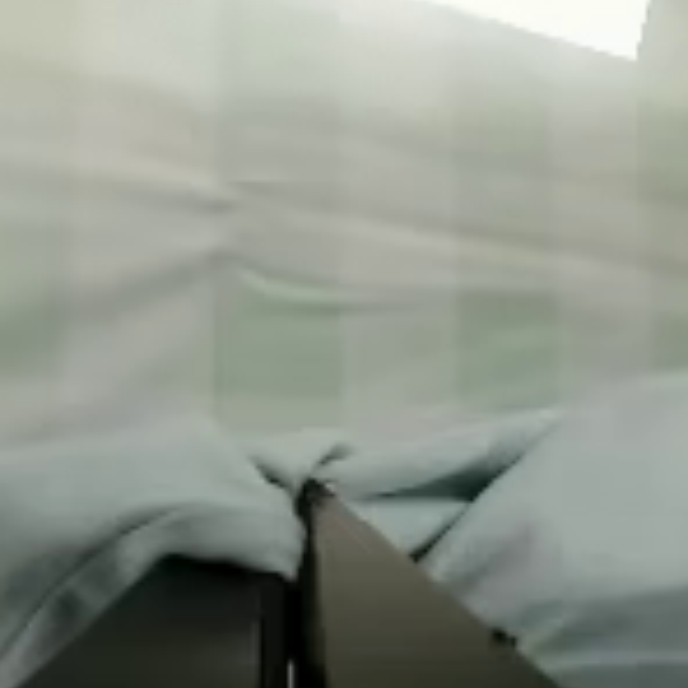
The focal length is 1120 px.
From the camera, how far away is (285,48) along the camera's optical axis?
0.312 meters

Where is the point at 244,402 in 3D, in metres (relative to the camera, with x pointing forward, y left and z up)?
(0.286, 0.026, -0.015)

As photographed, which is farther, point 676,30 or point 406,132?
point 676,30

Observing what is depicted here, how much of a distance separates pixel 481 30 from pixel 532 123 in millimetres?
33

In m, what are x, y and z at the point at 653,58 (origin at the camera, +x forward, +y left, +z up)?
(0.386, -0.106, 0.098)

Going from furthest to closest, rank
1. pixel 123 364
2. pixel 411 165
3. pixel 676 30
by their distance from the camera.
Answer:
pixel 676 30
pixel 411 165
pixel 123 364

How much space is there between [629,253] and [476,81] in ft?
0.246

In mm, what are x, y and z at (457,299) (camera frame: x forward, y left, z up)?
(326, -33, 13)

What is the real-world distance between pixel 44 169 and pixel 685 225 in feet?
0.712

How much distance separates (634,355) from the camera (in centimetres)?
35.6

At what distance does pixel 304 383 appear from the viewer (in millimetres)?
296

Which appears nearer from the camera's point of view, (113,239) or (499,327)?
(113,239)

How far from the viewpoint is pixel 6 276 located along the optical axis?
0.261m

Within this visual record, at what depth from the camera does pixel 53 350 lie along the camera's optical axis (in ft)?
0.864

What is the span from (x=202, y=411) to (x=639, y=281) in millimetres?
159

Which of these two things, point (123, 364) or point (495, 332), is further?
point (495, 332)

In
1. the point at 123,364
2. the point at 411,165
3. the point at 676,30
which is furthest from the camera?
the point at 676,30

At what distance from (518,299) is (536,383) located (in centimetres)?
2.6

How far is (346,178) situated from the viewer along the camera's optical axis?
31.4 centimetres

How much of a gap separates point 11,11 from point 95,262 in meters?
0.066

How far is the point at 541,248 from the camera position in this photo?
13.59 inches

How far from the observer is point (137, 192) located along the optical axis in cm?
28.1

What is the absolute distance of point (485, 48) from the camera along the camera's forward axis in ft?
1.147
